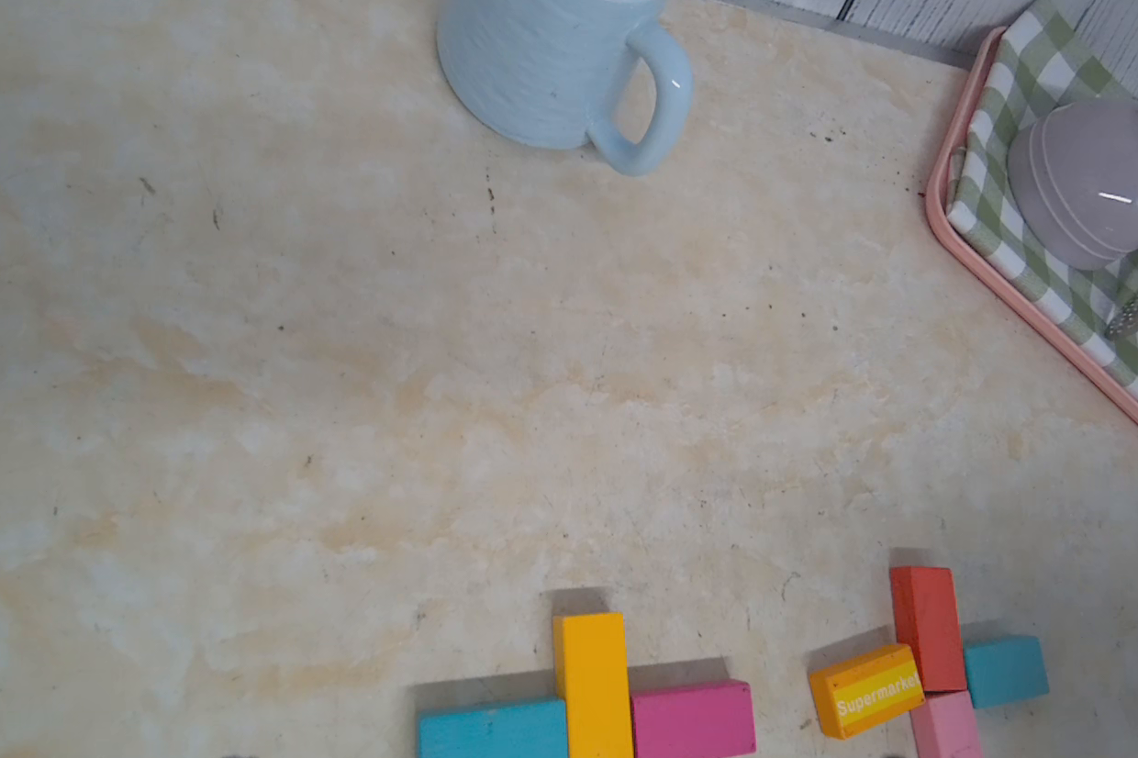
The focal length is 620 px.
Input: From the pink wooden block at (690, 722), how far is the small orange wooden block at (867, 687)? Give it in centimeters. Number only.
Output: 10.0
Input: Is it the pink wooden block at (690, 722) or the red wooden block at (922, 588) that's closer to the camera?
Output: pink wooden block
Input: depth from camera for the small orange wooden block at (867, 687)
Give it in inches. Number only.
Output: 11.9
